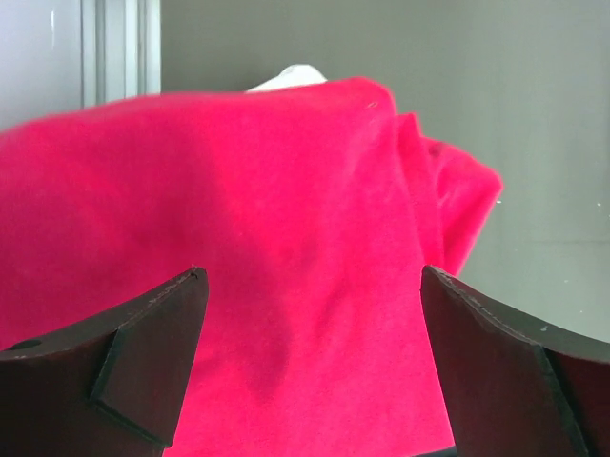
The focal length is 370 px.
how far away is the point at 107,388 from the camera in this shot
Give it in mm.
Approximately 78 millimeters.

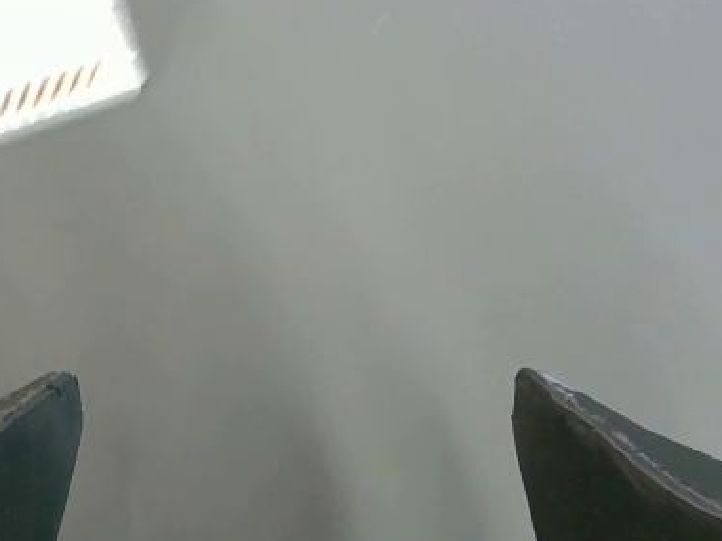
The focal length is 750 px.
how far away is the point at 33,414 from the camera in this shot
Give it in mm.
Approximately 118 millimeters.

